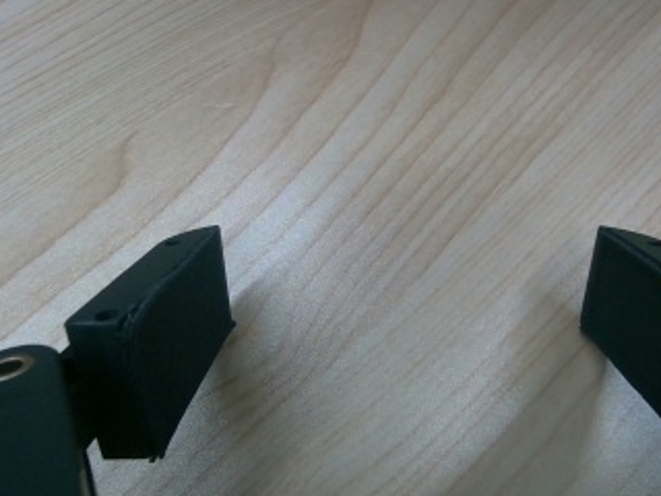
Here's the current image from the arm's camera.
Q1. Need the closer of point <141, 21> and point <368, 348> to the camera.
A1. I'd say point <368, 348>.

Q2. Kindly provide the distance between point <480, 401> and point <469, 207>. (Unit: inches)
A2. Somewhere around 1.9 inches.

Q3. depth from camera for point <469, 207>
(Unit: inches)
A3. I'd say 4.4 inches.

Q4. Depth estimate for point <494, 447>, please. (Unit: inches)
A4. The camera is 3.5 inches from point <494, 447>.

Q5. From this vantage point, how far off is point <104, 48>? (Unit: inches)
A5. Around 5.8 inches.

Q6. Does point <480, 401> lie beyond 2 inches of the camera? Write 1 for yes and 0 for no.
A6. 1

